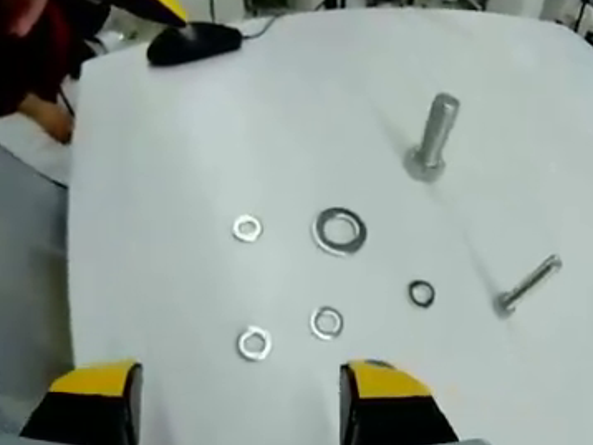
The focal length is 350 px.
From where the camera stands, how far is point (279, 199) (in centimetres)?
23.7

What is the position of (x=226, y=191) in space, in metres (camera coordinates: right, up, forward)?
(-0.048, 0.022, 0.239)

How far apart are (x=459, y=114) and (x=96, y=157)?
0.338 m

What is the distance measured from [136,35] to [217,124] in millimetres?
2258

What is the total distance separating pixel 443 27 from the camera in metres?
0.454

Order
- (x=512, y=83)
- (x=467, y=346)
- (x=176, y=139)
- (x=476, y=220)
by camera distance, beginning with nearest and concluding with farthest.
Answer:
(x=467, y=346) → (x=476, y=220) → (x=176, y=139) → (x=512, y=83)

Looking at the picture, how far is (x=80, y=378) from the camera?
0.080 meters

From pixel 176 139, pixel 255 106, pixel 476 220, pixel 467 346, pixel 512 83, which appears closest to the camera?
pixel 467 346

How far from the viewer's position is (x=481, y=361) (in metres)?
0.178

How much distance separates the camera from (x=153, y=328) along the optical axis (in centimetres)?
17.8

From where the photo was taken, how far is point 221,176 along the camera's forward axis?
0.247 m

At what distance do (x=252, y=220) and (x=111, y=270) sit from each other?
96mm

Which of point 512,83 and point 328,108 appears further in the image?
point 512,83

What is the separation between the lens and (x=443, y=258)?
217 mm

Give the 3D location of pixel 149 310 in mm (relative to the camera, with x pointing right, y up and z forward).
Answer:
(-82, -51, 184)

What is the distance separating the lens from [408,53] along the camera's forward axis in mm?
381

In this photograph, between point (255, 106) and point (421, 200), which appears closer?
point (421, 200)

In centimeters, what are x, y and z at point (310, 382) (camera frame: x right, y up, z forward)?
(1.0, -8.2, 16.9)

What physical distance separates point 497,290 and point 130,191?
267 millimetres

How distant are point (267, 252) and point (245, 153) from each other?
8.9cm

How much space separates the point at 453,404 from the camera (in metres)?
0.163

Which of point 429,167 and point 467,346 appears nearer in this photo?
point 467,346

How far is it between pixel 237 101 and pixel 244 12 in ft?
5.829
